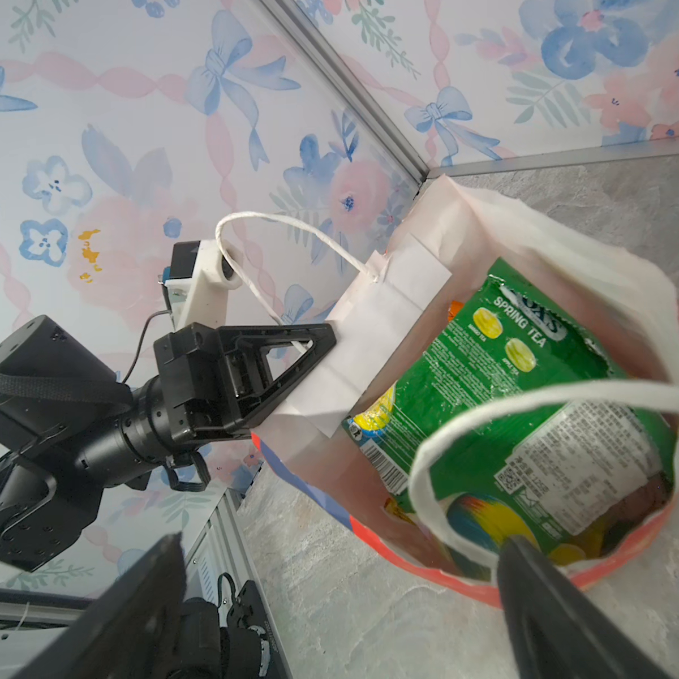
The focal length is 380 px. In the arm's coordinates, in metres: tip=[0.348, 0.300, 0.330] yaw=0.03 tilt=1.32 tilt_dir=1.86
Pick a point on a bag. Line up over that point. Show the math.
Bag: pixel (463, 227)
Spot straight below the gripper: (655, 655)
Error right in the picture ≈ 0.039 m (measured parallel to the ground, though from here the point appears left of the landing spot)
Error up in the picture ≈ 0.175 m
Picture right, in the arm's axes = (cos(yaw), sin(yaw)) = (cos(0.03), sin(0.03)) = (1.000, 0.030)
Picture up, in the arm's axes = (-sin(yaw), cos(yaw)) = (-0.030, 1.000)
Move = error right · picture right + error up · picture up = 0.039 · (1.000, 0.030) + 0.175 · (-0.030, 1.000) = (0.034, 0.176) m
New position = tip + move = (0.348, 0.300) + (0.034, 0.176) = (0.382, 0.476) m
Distance to move = √(0.034² + 0.176²) = 0.179 m
Lined up already (within 0.02 m)? 0.179 ≥ 0.02, so no
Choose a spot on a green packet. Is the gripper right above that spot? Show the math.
Green packet: pixel (531, 477)
Spot straight below the gripper: (655, 655)
Error right in the picture ≈ 0.014 m (measured parallel to the ground, though from here the point appears left of the landing spot)
Error up in the picture ≈ 0.055 m
Picture right, in the arm's axes = (cos(yaw), sin(yaw)) = (cos(0.03), sin(0.03)) = (1.000, 0.030)
Picture up, in the arm's axes = (-sin(yaw), cos(yaw)) = (-0.030, 1.000)
Move = error right · picture right + error up · picture up = 0.014 · (1.000, 0.030) + 0.055 · (-0.030, 1.000) = (0.012, 0.055) m
New position = tip + move = (0.348, 0.300) + (0.012, 0.055) = (0.360, 0.355) m
Distance to move = √(0.012² + 0.055²) = 0.056 m
Lined up (within 0.02 m)? 0.056 ≥ 0.02, so no
